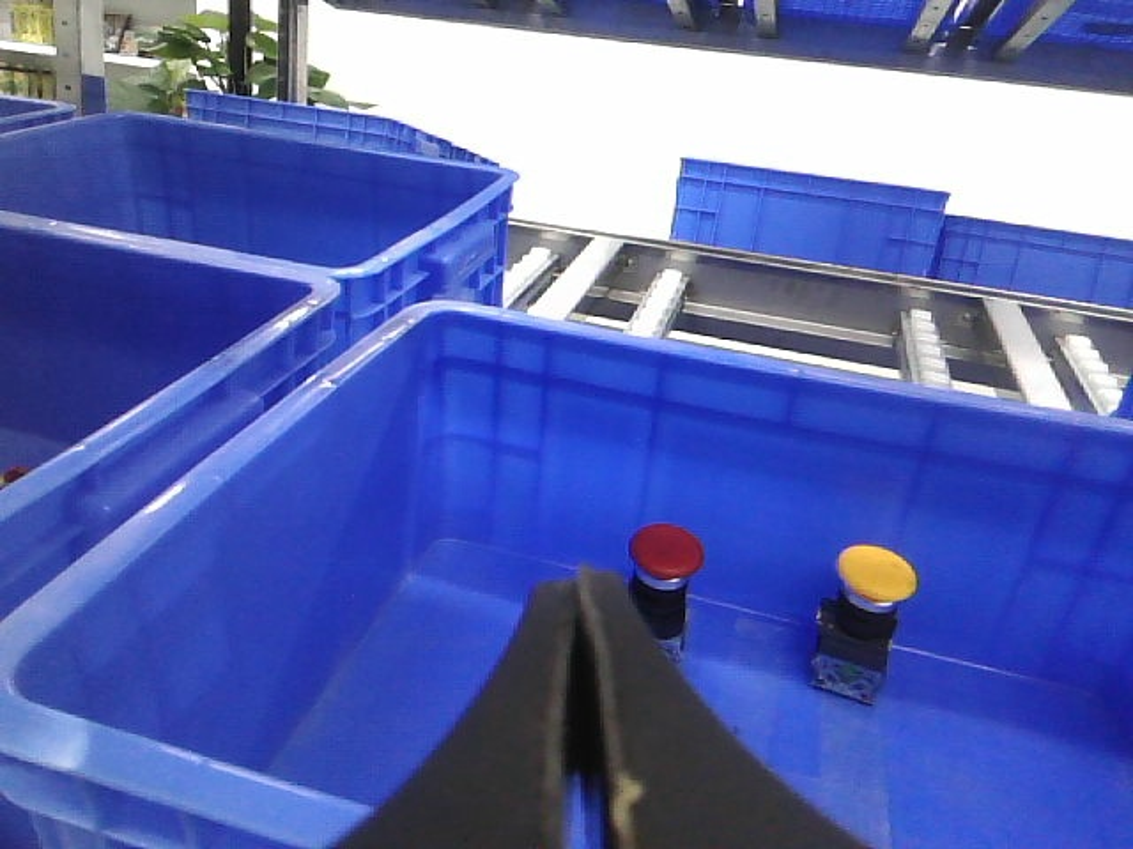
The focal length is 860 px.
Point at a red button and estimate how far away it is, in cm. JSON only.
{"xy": [666, 549], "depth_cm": 43.2}
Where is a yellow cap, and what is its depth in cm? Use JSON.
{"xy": [875, 573], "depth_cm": 42.2}
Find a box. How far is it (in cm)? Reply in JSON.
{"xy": [245, 667], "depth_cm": 35.0}
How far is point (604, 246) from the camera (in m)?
1.027
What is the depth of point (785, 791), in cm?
6.9
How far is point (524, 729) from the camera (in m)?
0.078
